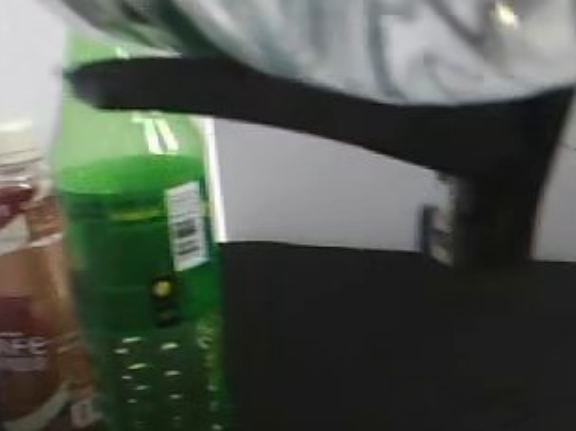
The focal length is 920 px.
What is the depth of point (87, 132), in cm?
35.2
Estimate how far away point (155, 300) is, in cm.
36.7
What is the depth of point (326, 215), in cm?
75.2
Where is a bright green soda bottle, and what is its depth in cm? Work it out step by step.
Position in the image: (127, 166)
Edge pixels: (80, 316), (220, 297)
Apparent span = sqrt((220 - 80)^2 + (316 - 297)^2) = 141 px
True span ≈ 5.6 cm
Depth = focal length * true span / apparent span = 920 * 5.6 / 141 = 36.5 cm
